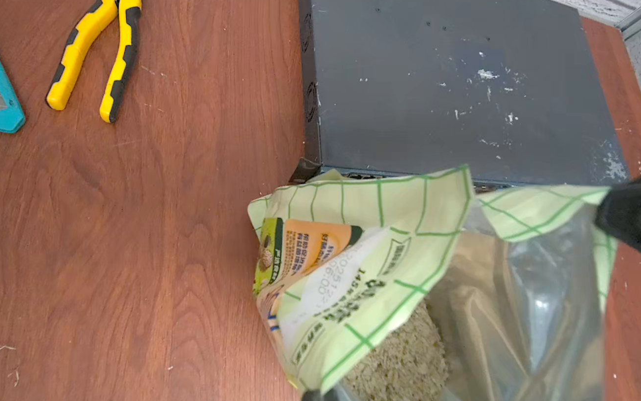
Query: How much distance separates the camera from pixel (603, 176)?
Result: The camera is 41.5cm from pixel (603, 176).
Query: What's the depth of pixel (606, 195) in this frame?
Result: Approximately 13.0cm.
Query: How much distance separates the camera from pixel (312, 258)?
Result: Depth: 14.7cm.
Query: What distance is pixel (364, 15) from the camera at?
Result: Roughly 36.8cm from the viewpoint.
Query: Camera distance of pixel (547, 134)?
Result: Pixel (547, 134) sits about 40.5cm away.
Query: Need depth of pixel (513, 66) from the camera.
Result: It's about 42.1cm away.
